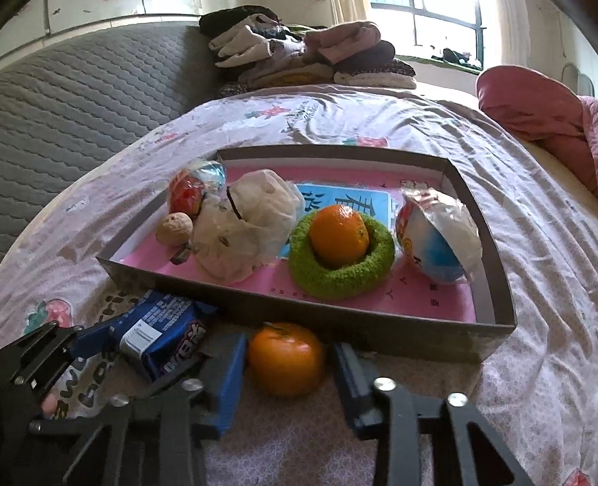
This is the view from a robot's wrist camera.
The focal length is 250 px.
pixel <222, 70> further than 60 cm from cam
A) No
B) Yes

B

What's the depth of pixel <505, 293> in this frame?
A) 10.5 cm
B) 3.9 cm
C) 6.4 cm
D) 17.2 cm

A

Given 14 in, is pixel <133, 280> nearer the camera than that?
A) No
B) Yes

B

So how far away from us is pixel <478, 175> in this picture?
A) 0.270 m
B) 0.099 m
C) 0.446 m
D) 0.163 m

A

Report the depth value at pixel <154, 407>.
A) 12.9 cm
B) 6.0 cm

B

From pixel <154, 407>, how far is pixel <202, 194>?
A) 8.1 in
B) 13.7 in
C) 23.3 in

A

